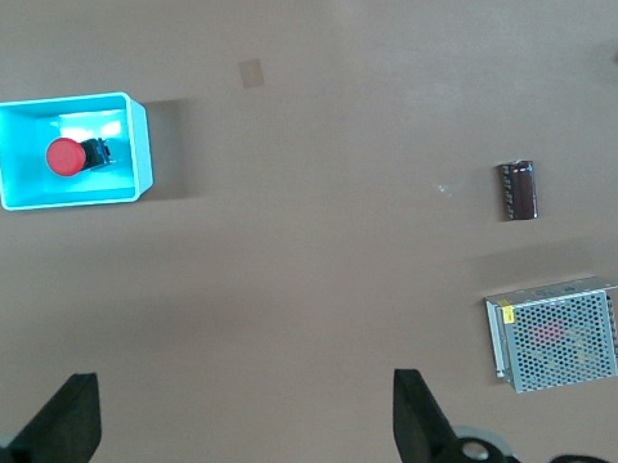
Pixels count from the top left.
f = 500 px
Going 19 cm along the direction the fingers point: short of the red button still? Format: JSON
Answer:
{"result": true}
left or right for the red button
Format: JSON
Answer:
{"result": "left"}
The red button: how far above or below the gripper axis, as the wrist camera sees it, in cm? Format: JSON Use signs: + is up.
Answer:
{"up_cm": 7.4}
